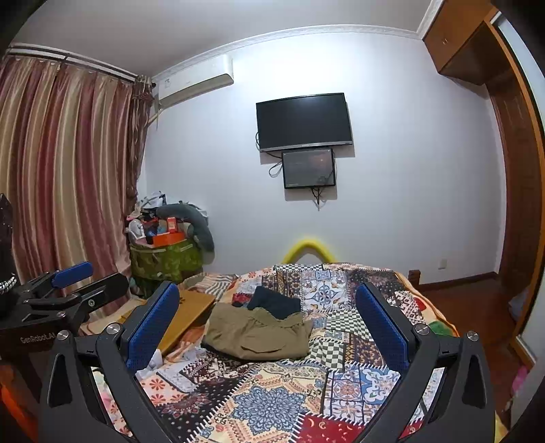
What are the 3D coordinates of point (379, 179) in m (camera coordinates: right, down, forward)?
(0.871, -0.363, 1.436)

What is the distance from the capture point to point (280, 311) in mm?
676

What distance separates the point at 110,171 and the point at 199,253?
117.4 cm

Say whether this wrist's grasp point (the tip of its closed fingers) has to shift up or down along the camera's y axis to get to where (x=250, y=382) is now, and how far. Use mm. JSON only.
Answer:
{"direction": "down", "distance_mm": 272}

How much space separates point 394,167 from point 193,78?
6.369 ft

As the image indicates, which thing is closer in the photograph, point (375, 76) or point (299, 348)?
point (299, 348)

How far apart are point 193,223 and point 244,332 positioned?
1.358 m

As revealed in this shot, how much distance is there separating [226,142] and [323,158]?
84.9 centimetres

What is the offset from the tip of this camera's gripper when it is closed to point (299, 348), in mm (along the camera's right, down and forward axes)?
(78, 260, 318)

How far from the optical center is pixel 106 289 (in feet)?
0.369

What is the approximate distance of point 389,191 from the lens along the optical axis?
1432mm

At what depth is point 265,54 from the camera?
1.462 metres

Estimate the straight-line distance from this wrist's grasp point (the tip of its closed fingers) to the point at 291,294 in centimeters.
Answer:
76.0

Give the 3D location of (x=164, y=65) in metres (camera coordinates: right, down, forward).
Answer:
(-1.127, -1.757, 1.590)

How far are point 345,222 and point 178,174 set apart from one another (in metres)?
1.590

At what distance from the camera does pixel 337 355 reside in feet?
1.387

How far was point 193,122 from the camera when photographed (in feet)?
5.807

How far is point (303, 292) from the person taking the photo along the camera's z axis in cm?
84.0

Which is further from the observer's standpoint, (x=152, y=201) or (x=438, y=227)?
(x=152, y=201)

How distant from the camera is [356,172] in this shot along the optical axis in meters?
1.479

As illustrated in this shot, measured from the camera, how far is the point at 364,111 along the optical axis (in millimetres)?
1364

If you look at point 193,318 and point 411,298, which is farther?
point 193,318

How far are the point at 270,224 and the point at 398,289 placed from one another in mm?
1202

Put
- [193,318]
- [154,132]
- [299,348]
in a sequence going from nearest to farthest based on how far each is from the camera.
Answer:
1. [299,348]
2. [193,318]
3. [154,132]

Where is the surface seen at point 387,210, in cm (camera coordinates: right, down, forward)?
(94.7, -12.3, 146.1)

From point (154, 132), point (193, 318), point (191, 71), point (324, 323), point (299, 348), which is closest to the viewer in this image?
point (299, 348)

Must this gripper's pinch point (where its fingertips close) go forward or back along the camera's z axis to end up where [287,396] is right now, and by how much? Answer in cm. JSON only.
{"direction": "forward", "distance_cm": 16.2}
